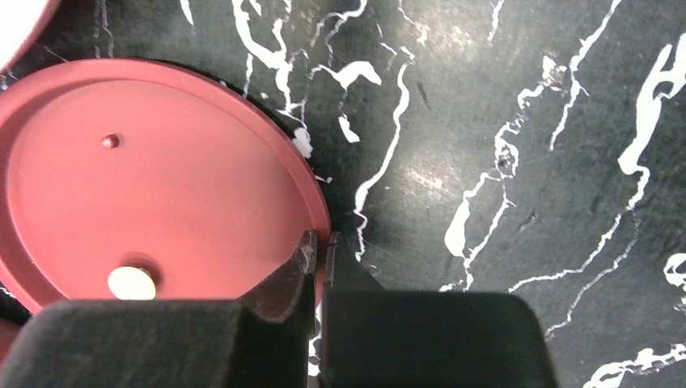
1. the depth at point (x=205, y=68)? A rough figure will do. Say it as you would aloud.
One hundred twenty-six millimetres
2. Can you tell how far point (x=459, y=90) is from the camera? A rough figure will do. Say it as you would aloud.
One hundred twenty-six millimetres
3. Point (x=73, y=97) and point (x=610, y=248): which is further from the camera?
Point (x=610, y=248)
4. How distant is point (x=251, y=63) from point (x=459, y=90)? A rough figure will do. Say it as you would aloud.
Seventy-five millimetres
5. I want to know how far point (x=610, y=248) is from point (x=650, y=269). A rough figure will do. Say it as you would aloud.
Twenty-three millimetres
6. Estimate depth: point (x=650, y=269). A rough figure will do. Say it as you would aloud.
One hundred fifty-four millimetres
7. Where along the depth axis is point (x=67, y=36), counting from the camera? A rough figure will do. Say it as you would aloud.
One hundred twenty-three millimetres
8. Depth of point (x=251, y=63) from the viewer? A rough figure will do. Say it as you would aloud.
One hundred twenty-five millimetres
